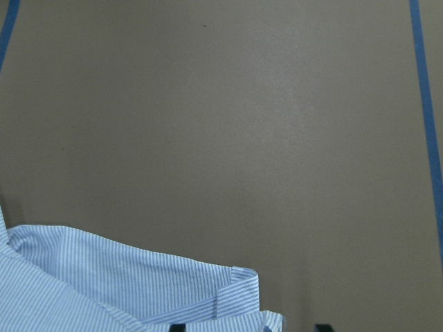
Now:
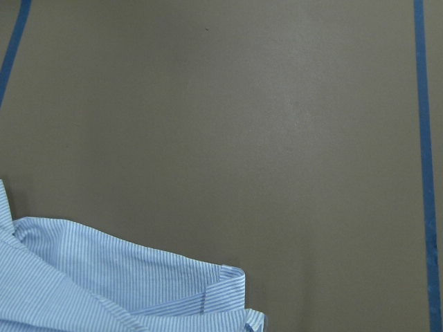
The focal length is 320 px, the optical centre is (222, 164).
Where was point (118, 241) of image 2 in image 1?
[122, 246]
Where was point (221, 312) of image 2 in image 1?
[236, 316]
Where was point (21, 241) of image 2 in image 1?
[16, 250]
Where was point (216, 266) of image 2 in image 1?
[226, 268]
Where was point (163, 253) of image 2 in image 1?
[169, 257]
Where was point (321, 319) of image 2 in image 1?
[338, 318]
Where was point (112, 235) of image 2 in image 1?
[115, 240]
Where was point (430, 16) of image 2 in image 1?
[425, 8]
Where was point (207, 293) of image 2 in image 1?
[219, 297]
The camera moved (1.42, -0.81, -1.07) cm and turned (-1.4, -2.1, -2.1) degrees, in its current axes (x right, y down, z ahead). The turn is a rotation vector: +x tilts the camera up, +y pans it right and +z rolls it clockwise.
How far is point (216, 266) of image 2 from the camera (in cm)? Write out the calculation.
Same point in image 1: (226, 268)
Lens distortion: small
Without the rotation = (226, 268) rotated by (1.4, 2.1, 2.1) degrees = (234, 260)
Parallax in x = 234 - 216 = 18 px
Pixels from centre = 234 - 222 = 12 px
Depth = (focal length × move right - pixels from centre × move ahead) / parallax = (320 × 1.42 - 12 × (-1.07)) / 18 = (454.4 - (-12.84)) / 18 = 467.24 / 18 = 26.0 cm
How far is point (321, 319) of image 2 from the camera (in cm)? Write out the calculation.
Same point in image 1: (338, 318)
Lens distortion: small
Without the rotation = (338, 318) rotated by (1.4, 2.1, 2.1) degrees = (344, 315)
Parallax in x = 344 - 321 = 23 px
Pixels from centre = 344 - 222 = 122 px
Depth = (focal length × move right - pixels from centre × move ahead) / parallax = (320 × 1.42 - 122 × (-1.07)) / 23 = (454.4 - (-130.54)) / 23 = 584.94 / 23 = 25.4 cm
